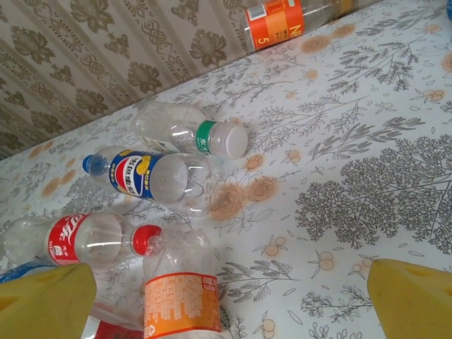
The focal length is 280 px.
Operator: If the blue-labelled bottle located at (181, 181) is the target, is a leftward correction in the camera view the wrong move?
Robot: no
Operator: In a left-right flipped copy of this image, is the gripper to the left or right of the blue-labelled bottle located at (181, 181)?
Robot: left
